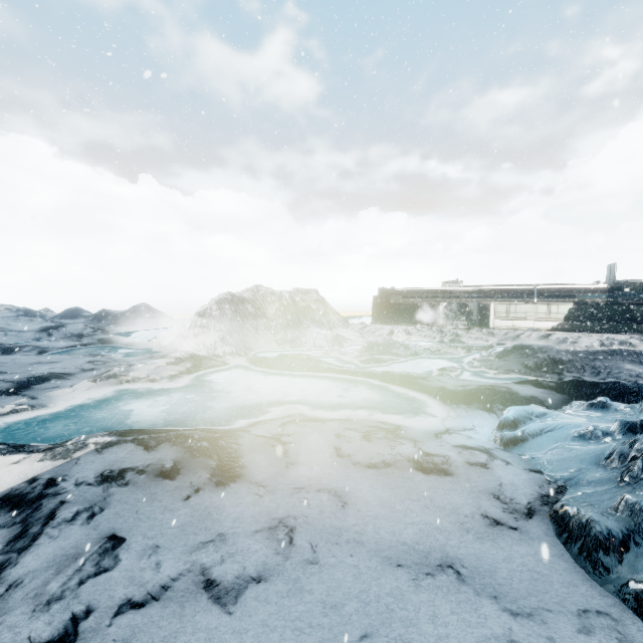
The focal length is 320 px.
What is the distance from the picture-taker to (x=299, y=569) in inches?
210

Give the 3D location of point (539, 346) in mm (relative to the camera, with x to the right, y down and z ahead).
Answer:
(14187, 1605, 20969)

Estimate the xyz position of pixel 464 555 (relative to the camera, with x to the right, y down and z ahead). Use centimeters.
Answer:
(254, 415, 571)

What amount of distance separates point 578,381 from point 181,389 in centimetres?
1908

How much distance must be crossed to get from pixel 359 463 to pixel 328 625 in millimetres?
4361

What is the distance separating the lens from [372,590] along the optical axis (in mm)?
4969

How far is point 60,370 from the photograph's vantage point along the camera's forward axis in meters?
20.1

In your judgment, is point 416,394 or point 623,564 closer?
point 623,564

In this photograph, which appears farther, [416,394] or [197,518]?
[416,394]

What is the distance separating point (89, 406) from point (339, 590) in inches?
572

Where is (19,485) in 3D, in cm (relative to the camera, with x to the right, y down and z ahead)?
(-683, 372, 728)

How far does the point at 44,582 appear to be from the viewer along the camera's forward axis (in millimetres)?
4914

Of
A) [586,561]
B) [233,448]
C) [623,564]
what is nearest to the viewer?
[623,564]

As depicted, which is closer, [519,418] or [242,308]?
[519,418]

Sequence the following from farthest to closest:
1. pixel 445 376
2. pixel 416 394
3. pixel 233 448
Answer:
pixel 445 376 > pixel 416 394 > pixel 233 448

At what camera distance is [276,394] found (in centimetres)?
1659

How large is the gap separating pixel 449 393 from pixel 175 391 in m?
13.7

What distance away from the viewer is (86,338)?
33438 millimetres

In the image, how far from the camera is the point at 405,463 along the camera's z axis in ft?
28.0

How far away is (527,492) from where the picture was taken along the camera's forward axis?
721cm

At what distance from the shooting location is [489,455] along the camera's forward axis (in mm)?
8820

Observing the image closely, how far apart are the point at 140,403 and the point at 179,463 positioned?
8804 millimetres

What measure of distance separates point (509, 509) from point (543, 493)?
105 cm
